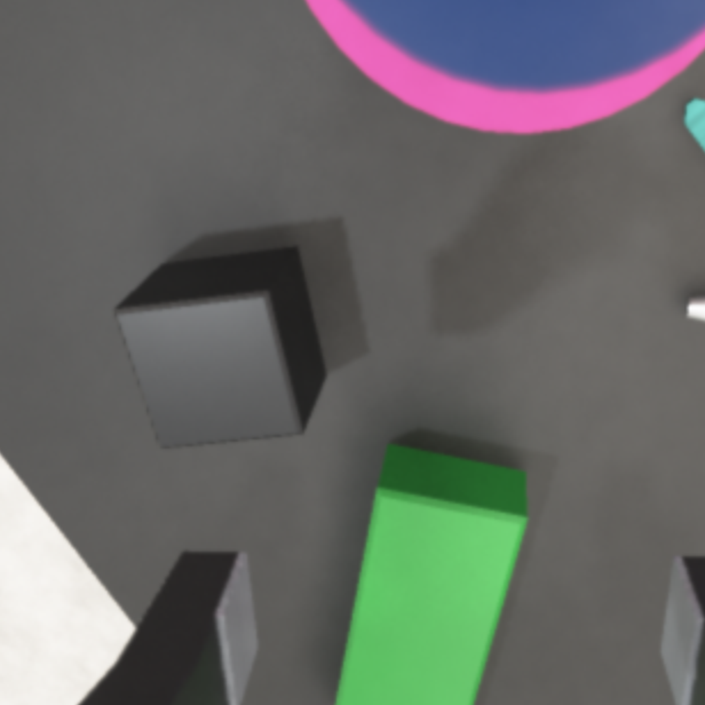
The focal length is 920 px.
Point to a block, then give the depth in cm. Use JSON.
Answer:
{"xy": [424, 614], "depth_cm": 24.3}

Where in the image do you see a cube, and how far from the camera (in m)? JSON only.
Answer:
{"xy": [225, 349], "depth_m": 0.210}

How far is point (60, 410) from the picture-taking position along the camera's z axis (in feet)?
0.87

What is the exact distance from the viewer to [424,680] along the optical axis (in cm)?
25.2

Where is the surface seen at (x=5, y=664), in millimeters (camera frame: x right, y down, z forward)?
(-510, 463, 1383)

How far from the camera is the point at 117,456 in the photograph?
268mm

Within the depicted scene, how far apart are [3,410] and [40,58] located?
9.5cm

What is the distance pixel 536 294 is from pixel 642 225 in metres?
0.03

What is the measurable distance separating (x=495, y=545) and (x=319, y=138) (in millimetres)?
108

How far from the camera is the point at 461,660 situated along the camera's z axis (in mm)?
248

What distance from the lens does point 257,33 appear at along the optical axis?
218 millimetres

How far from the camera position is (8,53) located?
0.751 feet

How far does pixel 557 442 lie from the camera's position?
246mm

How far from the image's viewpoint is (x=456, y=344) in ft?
0.79

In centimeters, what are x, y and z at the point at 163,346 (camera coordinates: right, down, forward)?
(-4.1, -0.1, 21.2)
